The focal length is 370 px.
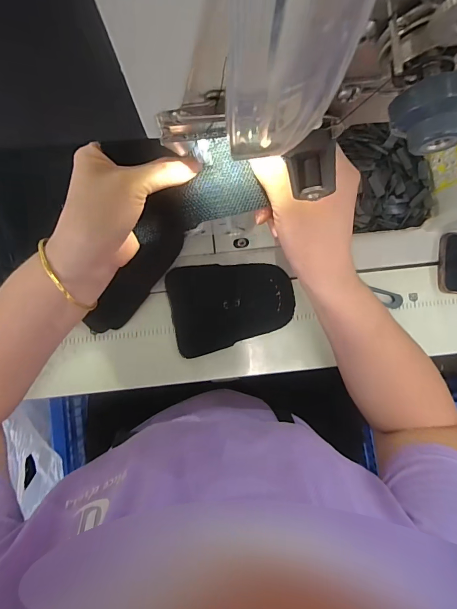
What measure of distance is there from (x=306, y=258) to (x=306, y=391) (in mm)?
284

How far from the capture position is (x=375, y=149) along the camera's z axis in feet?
1.370

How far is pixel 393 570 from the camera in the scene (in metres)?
0.256

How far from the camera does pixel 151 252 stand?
43.1 cm

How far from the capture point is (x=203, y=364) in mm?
443

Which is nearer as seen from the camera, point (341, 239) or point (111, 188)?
point (111, 188)

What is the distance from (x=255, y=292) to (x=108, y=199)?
24.1 cm

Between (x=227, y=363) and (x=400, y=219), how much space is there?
0.264 m

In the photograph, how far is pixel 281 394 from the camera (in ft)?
1.717

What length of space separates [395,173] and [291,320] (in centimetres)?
20.7

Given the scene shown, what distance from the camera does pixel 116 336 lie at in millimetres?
447

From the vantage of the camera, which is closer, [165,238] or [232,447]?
[232,447]

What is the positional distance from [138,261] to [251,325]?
0.508ft

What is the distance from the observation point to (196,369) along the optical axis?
44.2 centimetres

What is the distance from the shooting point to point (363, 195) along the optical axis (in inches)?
16.89

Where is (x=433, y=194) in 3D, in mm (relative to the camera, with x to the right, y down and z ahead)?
(236, -126, 424)

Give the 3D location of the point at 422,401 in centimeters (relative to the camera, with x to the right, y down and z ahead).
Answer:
(18.0, 9.0, 34.3)

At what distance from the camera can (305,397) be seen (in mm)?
506

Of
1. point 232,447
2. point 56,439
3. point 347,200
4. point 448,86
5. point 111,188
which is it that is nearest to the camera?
point 448,86

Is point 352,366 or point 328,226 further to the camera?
point 352,366

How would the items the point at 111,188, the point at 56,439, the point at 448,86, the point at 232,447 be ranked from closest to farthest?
the point at 448,86 < the point at 111,188 < the point at 232,447 < the point at 56,439

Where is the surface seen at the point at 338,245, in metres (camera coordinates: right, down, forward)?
(0.081, -0.043, 0.272)
